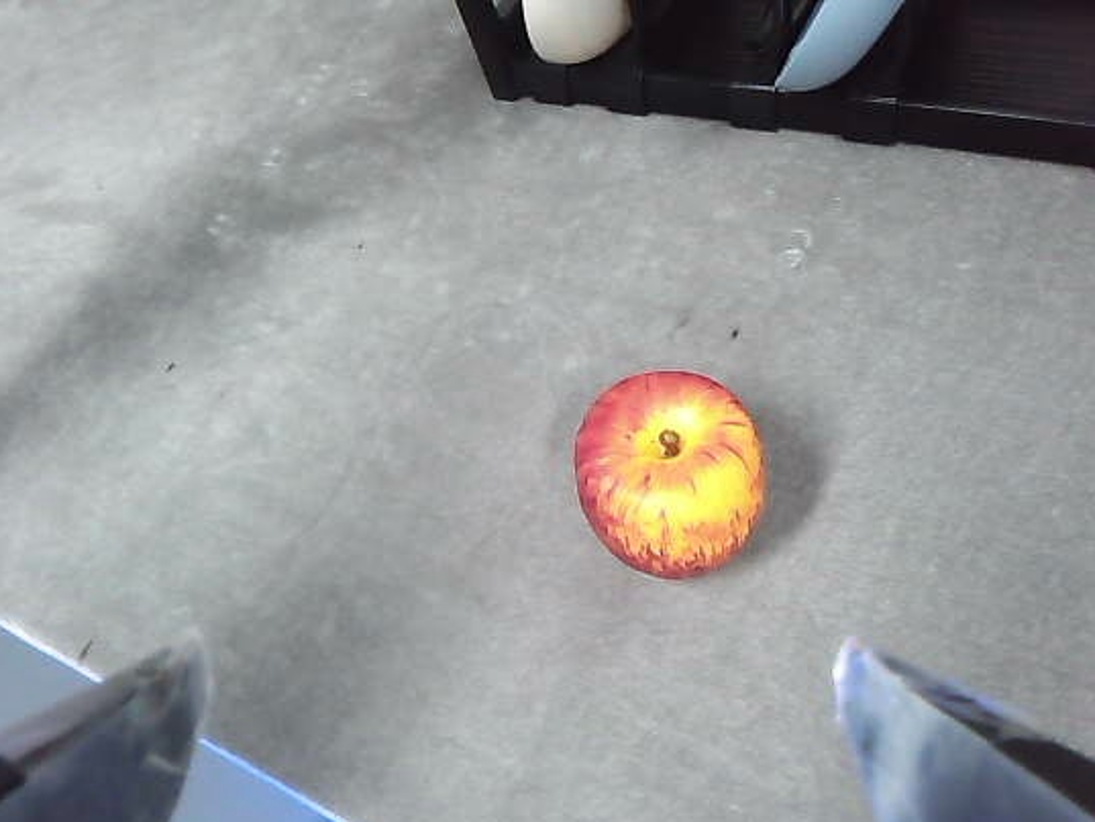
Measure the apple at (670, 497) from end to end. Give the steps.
Actual size ≈ 7.5 cm
Opposite edges: (670, 372), (670, 578)
Size in the image = 578 − 372 = 206 px
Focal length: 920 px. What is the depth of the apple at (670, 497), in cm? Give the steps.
Depth = focal length × actual size ÷ size in the image = 920 × 7.5 ÷ 206 = 33.5 cm
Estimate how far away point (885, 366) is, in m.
0.380
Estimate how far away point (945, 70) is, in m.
0.433
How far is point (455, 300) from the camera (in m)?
0.464
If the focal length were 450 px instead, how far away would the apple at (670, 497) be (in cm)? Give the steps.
Depth = focal length × actual size ÷ size in the image = 450 × 7.5 ÷ 206 = 16.4 cm
